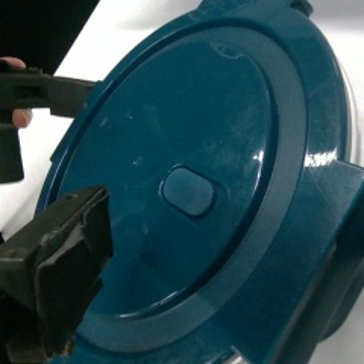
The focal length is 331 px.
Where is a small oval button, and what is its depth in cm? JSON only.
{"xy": [188, 191], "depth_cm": 9.9}
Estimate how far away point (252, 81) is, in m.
0.102
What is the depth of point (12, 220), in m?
0.328
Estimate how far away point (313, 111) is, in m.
0.085
